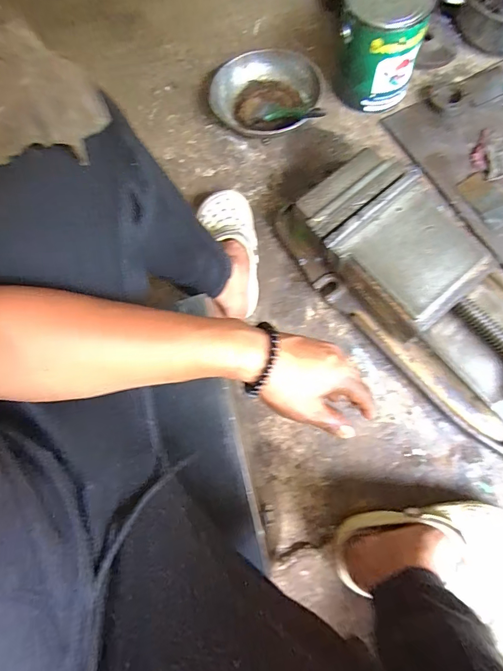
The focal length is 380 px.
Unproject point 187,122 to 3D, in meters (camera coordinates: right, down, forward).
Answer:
(-0.160, -0.532, 0.871)

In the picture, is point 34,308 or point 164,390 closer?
point 34,308

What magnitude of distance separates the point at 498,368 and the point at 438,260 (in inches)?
7.41

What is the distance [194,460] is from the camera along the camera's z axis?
1.554 feet

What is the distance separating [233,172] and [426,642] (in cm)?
80.5

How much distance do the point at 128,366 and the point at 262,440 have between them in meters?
0.441

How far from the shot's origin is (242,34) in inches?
35.62

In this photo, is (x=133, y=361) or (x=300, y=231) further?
(x=300, y=231)

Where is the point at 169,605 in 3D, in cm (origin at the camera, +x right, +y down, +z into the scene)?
(-5.1, 16.8, 27.7)

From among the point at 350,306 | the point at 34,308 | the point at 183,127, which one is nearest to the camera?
the point at 34,308

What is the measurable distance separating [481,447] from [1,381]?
2.263 ft

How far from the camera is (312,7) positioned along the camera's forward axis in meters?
0.915

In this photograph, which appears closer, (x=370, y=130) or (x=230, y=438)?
(x=230, y=438)

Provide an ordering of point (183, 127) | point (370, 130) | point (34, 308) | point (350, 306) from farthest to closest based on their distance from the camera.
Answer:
point (183, 127) → point (370, 130) → point (350, 306) → point (34, 308)

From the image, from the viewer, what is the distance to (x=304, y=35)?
34.49 inches

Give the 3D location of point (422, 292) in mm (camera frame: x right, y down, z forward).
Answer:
(267, -71, 574)

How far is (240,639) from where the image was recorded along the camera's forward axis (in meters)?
0.267

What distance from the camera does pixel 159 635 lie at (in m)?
0.270

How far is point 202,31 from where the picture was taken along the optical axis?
91.5cm

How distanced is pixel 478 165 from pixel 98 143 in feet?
2.512

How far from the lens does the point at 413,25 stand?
606 millimetres

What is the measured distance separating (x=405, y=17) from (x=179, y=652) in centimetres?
90.1

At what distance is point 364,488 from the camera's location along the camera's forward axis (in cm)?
66.2
